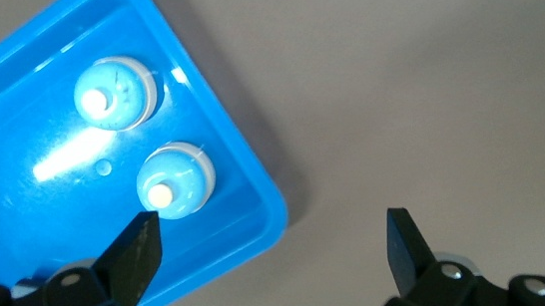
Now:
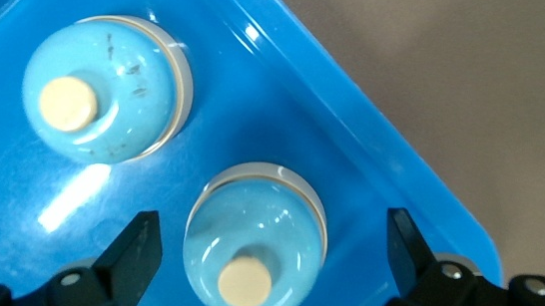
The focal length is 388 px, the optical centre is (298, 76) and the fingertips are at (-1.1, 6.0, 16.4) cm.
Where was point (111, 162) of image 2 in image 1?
[109, 129]
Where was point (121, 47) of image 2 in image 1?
[121, 78]
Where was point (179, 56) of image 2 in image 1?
[150, 80]
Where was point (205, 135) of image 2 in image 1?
[160, 123]
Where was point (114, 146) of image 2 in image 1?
[111, 123]
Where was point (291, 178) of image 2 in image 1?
[198, 154]
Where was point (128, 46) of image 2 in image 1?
[124, 78]
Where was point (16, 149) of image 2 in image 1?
[63, 114]
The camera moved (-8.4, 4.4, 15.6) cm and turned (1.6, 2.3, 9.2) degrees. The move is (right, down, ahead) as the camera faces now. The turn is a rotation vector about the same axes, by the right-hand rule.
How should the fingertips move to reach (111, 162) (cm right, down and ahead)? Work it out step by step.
Same point in image 1: (109, 129)
Lens distortion: small
Without the rotation = (109, 129) rotated by (-1.6, -2.3, -9.2) degrees = (100, 173)
Parallax in x = 100 − 111 = -11 px
Pixels from centre = 100 − 298 = -198 px
Depth = (focal length × move right − pixels from centre × move ahead) ÷ parallax = (388 × (-8.4) − (-198) × 15.6) ÷ (-11) = (-3259.2 − (-3088.8)) ÷ (-11) = -170.4 ÷ (-11) = 15.5 cm
Right of the camera = (x − centre x) × depth ÷ focal length = (111 − 298) × 15.5 ÷ 388 = -7.5 cm
Down from the camera = (y − centre y) × depth ÷ focal length = (162 − 76) × 15.5 ÷ 388 = 3.4 cm
From the fingertips = (right, down, depth) − fingertips = (-7.5, 3.4, 15.5) − (-1.1, 6.0, 16.4) = (-6.4, -2.6, -0.9) cm
Is that point where the fingertips would close? no
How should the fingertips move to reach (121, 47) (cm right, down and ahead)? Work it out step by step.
Same point in image 1: (121, 78)
Lens distortion: small
Without the rotation = (121, 78) rotated by (-1.6, -2.3, -9.2) degrees = (105, 119)
Parallax in y = 119 − 47 = 72 px
Pixels from centre = 119 − 76 = 43 px
Depth = (focal length × move down − pixels from centre × move ahead) ÷ parallax = (388 × 4.4 − 43 × 15.6) ÷ 72 = (1707.2 − 670.8) ÷ 72 = 1036.4 ÷ 72 = 14.4 cm
Right of the camera = (x − centre x) × depth ÷ focal length = (121 − 298) × 14.4 ÷ 388 = -6.6 cm
Down from the camera = (y − centre y) × depth ÷ focal length = (47 − 76) × 14.4 ÷ 388 = -1.1 cm
From the fingertips = (right, down, depth) − fingertips = (-6.6, -1.1, 14.4) − (-1.1, 6.0, 16.4) = (-5.5, -7.1, -2.0) cm
Is that point where the fingertips would close? no
